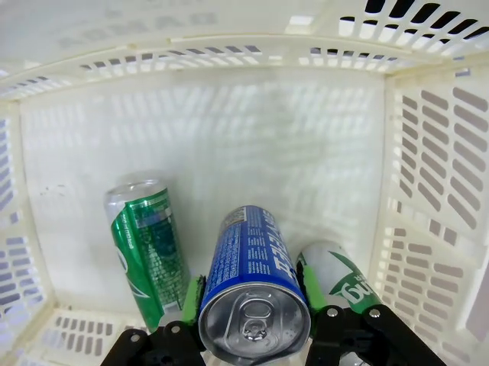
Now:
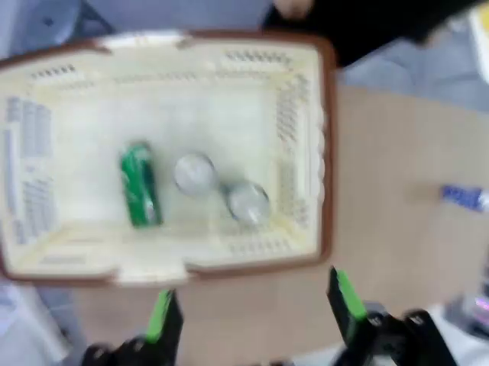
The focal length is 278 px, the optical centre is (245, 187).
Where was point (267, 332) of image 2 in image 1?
out of view
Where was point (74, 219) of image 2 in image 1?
[61, 288]
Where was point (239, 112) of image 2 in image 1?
[338, 124]
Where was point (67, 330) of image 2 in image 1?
hidden
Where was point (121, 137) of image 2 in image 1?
[116, 169]
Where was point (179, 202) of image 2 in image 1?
hidden
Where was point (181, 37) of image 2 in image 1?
out of view
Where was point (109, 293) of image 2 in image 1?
out of view
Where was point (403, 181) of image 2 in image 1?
out of view
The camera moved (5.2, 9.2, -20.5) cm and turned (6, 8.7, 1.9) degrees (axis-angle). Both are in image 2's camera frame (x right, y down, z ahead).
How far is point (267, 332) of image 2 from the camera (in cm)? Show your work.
Same point in image 1: out of view, so can't triangulate
Depth ≈ 51.9 cm
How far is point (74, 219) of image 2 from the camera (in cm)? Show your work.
Same point in image 1: (61, 288)
Lens distortion: too large to triangulate
Depth ≈ 41.1 cm
